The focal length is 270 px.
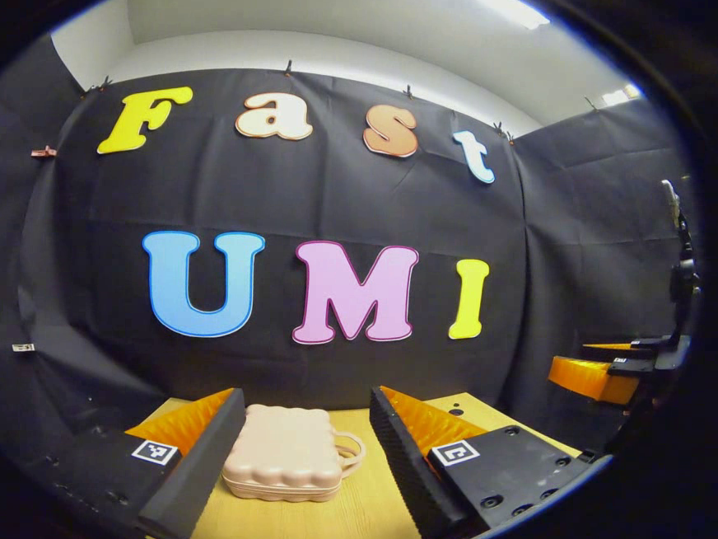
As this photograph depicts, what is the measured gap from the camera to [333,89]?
70.9cm

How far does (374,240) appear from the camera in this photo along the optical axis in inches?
29.66

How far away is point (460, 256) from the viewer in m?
0.85

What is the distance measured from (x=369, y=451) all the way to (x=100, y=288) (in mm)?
939

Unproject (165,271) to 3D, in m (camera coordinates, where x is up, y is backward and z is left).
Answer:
(-0.005, -0.551, 0.491)

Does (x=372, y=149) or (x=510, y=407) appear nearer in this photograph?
(x=372, y=149)

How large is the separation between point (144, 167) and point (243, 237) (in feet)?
1.33

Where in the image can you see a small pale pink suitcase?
[286,461]

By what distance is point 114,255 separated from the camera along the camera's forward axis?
499 mm

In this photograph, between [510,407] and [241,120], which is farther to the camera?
[510,407]

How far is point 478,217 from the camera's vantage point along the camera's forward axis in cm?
87.8

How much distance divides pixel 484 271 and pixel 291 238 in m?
0.67

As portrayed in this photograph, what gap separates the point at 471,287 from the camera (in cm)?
87.1

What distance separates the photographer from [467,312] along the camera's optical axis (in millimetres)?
871

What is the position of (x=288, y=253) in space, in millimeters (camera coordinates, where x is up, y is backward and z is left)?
(47, -670, 181)

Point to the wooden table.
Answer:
(351,513)

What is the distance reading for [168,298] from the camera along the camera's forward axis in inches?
21.94

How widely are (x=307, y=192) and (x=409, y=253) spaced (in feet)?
1.15

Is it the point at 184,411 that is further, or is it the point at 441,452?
the point at 184,411
